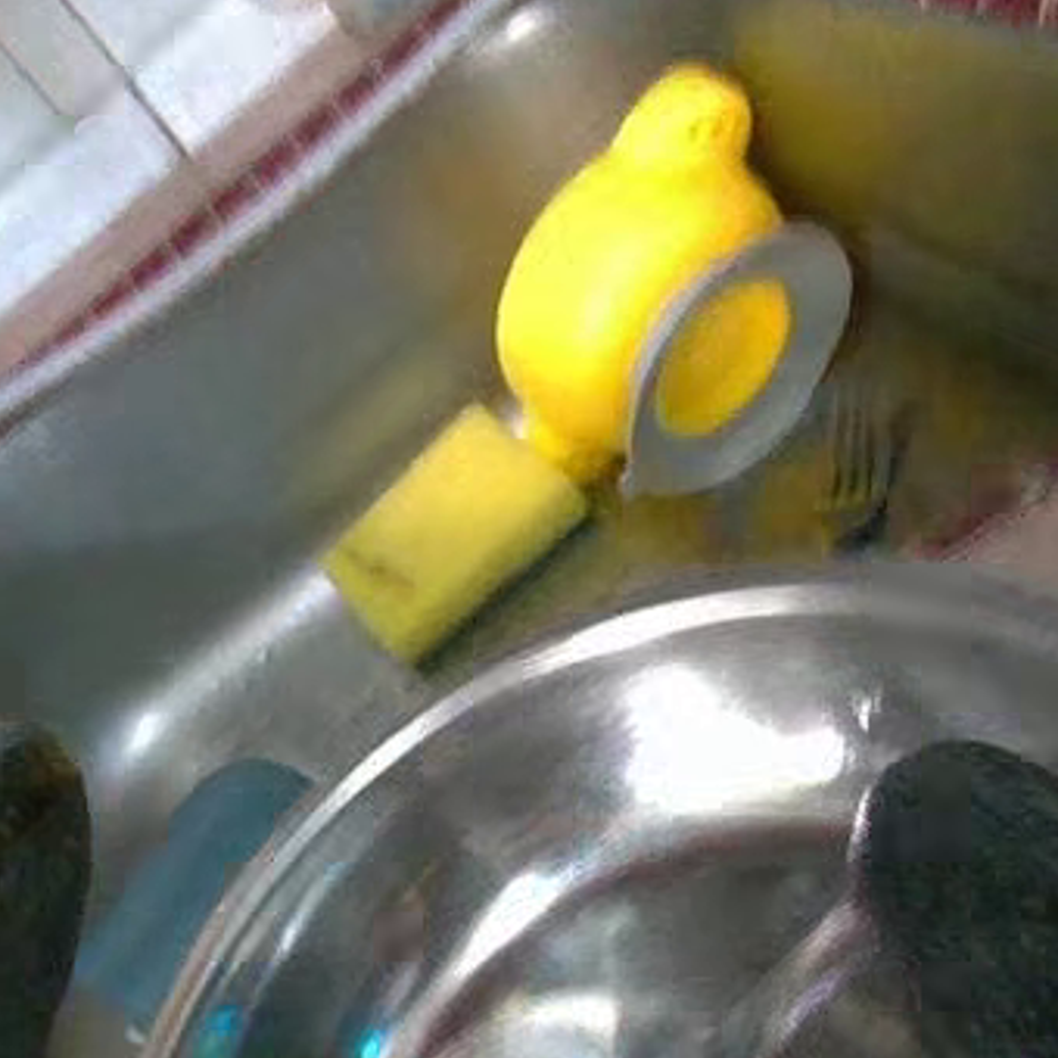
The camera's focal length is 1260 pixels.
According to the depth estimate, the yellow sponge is 453 mm from the camera.
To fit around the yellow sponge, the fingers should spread 86 mm.
